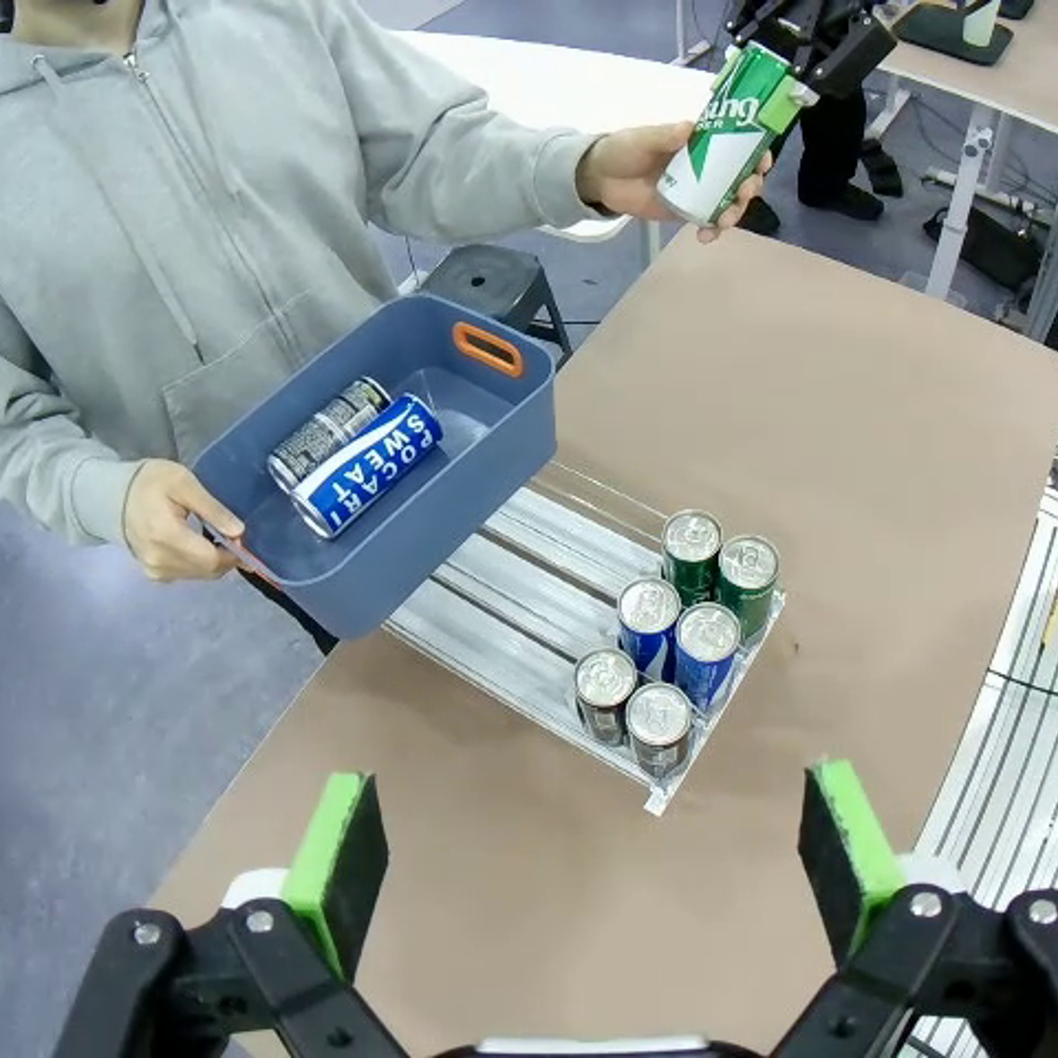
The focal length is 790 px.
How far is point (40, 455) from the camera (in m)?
0.542
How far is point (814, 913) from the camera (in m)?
0.625
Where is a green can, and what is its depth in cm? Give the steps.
Location: (750, 563)
Edges: (719, 588), (774, 588)
Apparent span = 774 − 719 = 55 px
Actual span ≈ 4.6 cm
Distance from the camera = focal length × actual span / apparent span = 790 × 4.6 / 55 = 66.1 cm
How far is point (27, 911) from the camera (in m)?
1.436
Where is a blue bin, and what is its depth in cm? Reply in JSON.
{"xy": [486, 375], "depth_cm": 71.0}
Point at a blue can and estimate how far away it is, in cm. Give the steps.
Location: (362, 472)
Edges: (305, 521), (429, 412)
Apparent span = √((429 − 305)² + (521 − 412)²) = 165 px
Actual span ≈ 13.9 cm
Distance from the camera = focal length × actual span / apparent span = 790 × 13.9 / 165 = 66.6 cm
